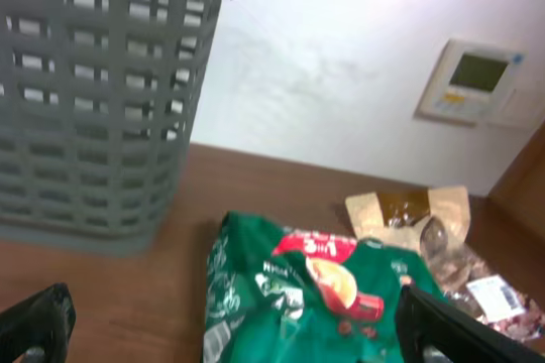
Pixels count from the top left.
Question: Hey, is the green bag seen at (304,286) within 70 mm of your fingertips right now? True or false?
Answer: False.

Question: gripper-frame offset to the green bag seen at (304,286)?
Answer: Right: 54 mm, down: 114 mm and forward: 130 mm.

